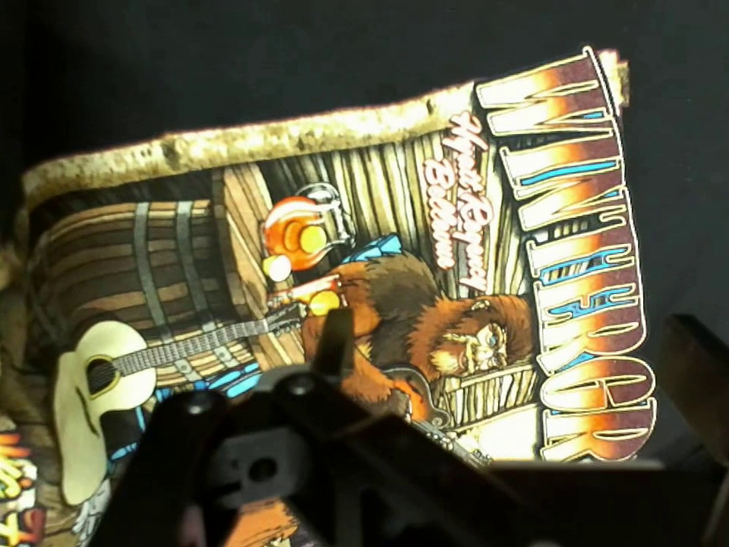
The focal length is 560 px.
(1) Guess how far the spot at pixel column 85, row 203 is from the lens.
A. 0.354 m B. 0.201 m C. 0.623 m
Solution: B.
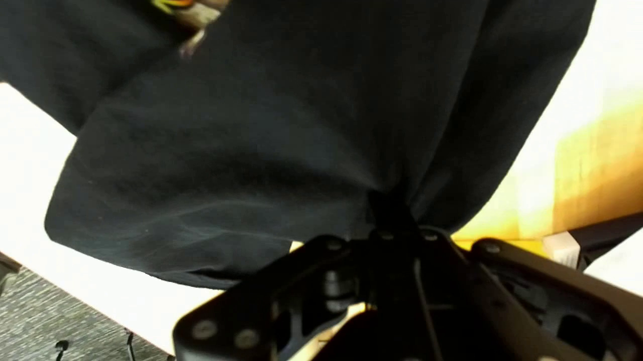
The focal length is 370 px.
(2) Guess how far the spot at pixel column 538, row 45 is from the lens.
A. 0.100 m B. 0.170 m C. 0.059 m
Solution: B.
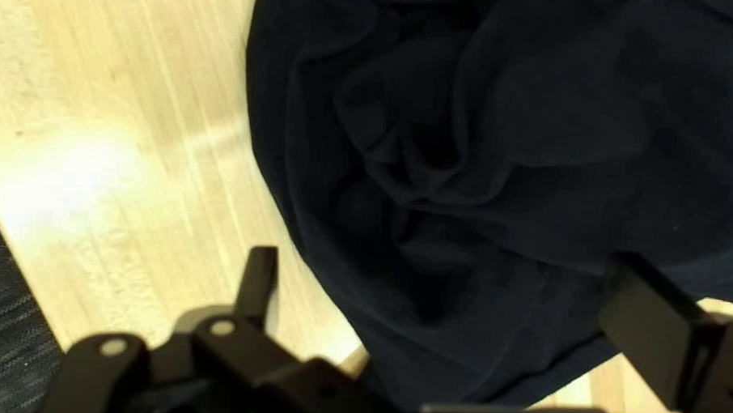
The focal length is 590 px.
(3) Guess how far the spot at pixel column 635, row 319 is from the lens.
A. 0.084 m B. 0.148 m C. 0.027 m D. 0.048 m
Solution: B.
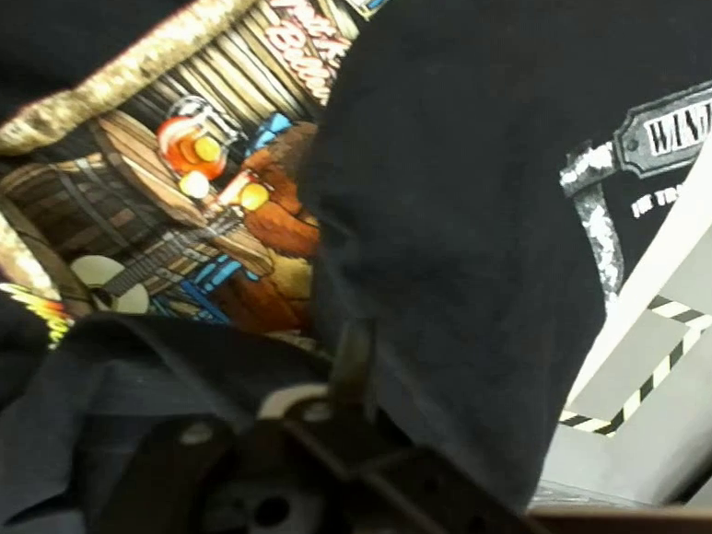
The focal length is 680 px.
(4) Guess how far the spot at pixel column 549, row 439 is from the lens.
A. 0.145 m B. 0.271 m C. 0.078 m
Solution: B.
